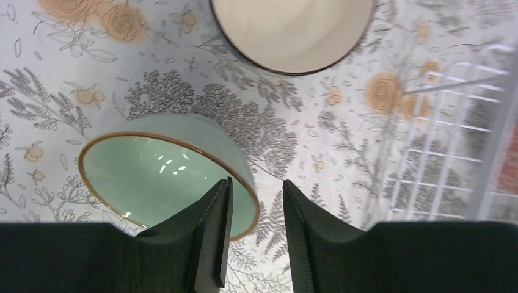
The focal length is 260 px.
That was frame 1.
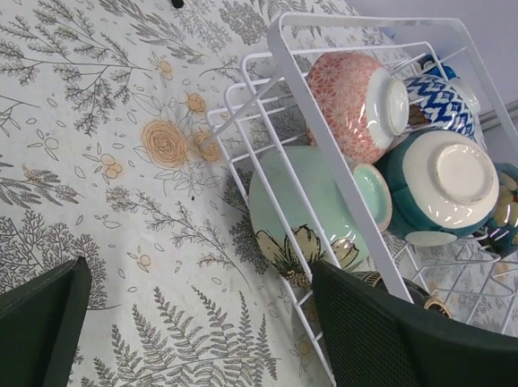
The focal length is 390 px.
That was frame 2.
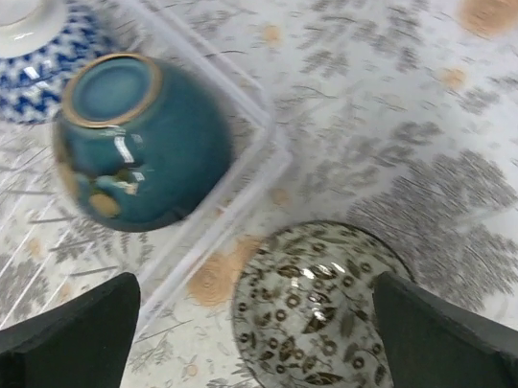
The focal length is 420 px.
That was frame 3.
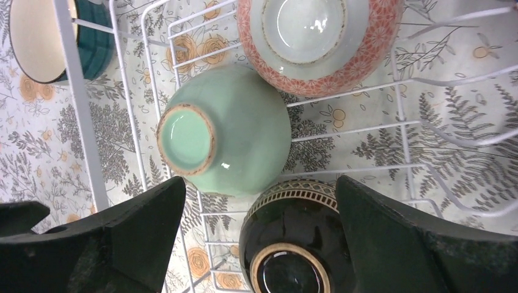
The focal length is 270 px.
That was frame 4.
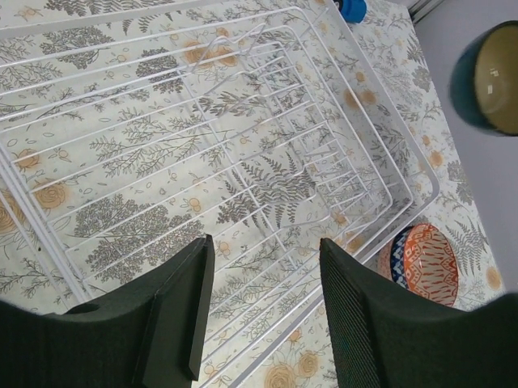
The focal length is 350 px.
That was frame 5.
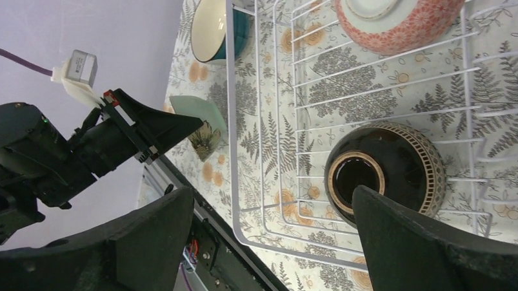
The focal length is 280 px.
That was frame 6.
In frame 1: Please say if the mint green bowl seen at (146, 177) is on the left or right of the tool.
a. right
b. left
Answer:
b. left
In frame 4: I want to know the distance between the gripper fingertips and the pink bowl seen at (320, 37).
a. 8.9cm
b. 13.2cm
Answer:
a. 8.9cm
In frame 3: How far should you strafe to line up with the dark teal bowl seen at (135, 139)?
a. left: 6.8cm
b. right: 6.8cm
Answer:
a. left: 6.8cm
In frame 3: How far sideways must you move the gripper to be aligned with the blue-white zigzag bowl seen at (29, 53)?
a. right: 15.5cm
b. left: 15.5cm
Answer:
b. left: 15.5cm
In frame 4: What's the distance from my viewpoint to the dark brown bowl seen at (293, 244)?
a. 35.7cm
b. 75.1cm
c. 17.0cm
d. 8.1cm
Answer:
c. 17.0cm
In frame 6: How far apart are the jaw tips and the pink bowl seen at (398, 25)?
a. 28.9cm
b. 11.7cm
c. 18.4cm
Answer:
c. 18.4cm
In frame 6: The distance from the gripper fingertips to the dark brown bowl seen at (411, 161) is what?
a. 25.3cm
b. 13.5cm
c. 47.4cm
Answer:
b. 13.5cm
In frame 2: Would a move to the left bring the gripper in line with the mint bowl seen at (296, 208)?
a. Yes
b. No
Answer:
b. No
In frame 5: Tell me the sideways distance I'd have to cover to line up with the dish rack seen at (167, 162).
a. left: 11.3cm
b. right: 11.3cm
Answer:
a. left: 11.3cm
